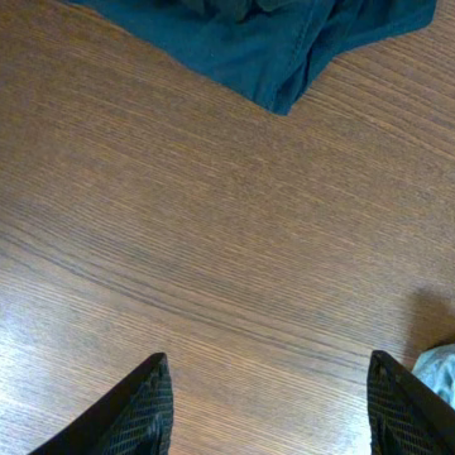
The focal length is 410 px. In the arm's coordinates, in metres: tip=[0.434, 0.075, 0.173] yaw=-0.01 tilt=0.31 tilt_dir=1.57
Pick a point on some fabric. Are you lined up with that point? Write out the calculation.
Fabric: at (259, 44)
Spot straight below the gripper: (273, 238)
Gap right in the image ≈ -0.008 m
Gap up in the image ≈ 0.111 m
Image right, in the arm's axes = (cos(yaw), sin(yaw)) = (cos(-0.01), sin(-0.01)) = (1.000, -0.010)
Image up, in the arm's axes = (-sin(yaw), cos(yaw)) = (0.010, 1.000)
Move = gap right × image right + gap up × image up = -0.008 × (1.000, -0.010) + 0.111 × (0.010, 1.000) = (-0.007, 0.111) m
New position = tip + move = (0.434, 0.075) + (-0.007, 0.111) = (0.427, 0.186) m
Length of the move = √((-0.007)² + 0.111²) = 0.111 m
Lined up (within 0.02 m)? 0.111 ≥ 0.02, so no
